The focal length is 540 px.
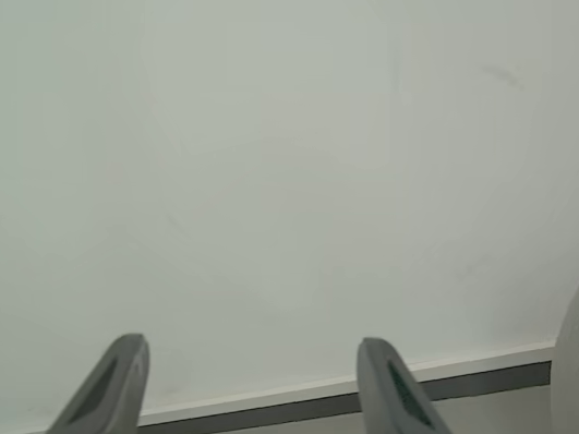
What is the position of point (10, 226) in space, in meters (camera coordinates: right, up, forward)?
(-0.403, -0.011, 0.753)

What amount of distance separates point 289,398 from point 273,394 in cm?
2.7

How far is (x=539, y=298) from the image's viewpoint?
71.0 cm

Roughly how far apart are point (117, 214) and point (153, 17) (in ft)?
0.816

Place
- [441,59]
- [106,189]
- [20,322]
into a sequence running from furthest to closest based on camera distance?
1. [20,322]
2. [106,189]
3. [441,59]

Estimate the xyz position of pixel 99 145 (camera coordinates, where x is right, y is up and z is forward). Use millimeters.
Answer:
(-245, 91, 699)

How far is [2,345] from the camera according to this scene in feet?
2.740

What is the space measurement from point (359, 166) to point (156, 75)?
0.264m

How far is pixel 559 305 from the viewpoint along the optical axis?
71.0 centimetres

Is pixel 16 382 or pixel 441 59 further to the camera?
pixel 16 382

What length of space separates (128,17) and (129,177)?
0.611ft

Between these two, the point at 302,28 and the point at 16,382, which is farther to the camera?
the point at 16,382

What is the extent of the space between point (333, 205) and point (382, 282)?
0.423 ft

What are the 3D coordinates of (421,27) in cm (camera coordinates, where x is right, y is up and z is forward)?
(13.8, 19.7, 61.5)

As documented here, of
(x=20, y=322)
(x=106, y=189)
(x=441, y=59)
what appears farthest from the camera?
(x=20, y=322)

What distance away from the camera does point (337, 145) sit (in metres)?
0.668

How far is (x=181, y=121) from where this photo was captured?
2.221 ft

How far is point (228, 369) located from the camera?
80.6cm

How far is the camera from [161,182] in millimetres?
707

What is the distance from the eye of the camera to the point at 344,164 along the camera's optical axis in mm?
675

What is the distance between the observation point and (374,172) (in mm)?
674

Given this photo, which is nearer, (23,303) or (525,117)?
(525,117)
